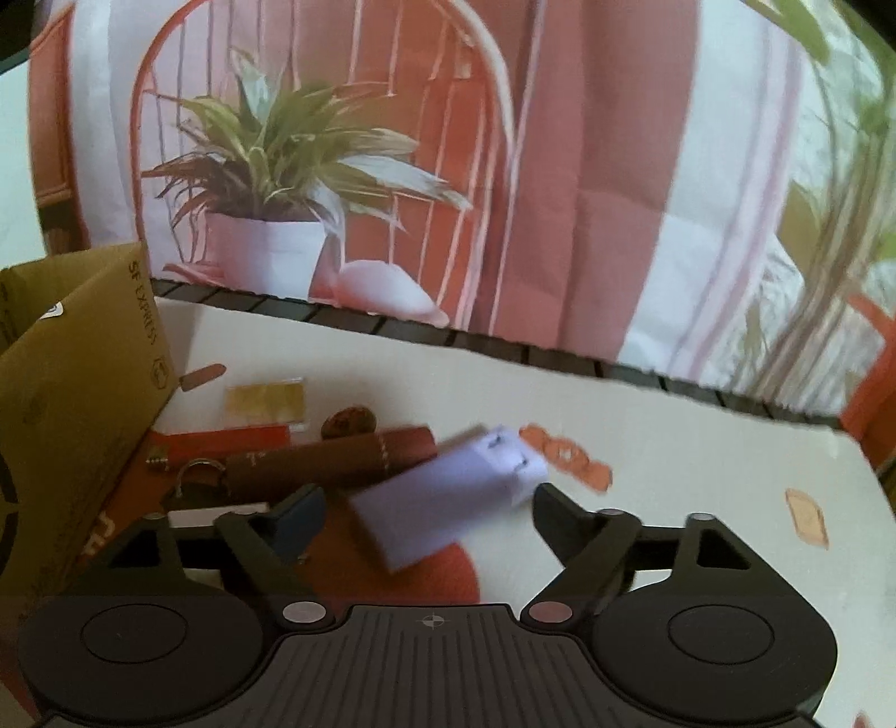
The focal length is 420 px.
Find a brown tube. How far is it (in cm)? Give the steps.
Position in the image: (356, 461)
Edge pixels: (327, 440), (334, 487)
Size in the image = sqrt((334 - 327)**2 + (487 - 440)**2) = 48 px
Actual size ~ 2.2 cm
Distance = focal length * actual size / size in the image = 420 * 2.2 / 48 = 19.3 cm
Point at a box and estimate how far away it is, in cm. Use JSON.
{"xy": [88, 377], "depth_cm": 15.5}
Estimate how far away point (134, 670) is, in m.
0.035
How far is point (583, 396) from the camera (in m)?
0.276
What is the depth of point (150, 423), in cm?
21.1
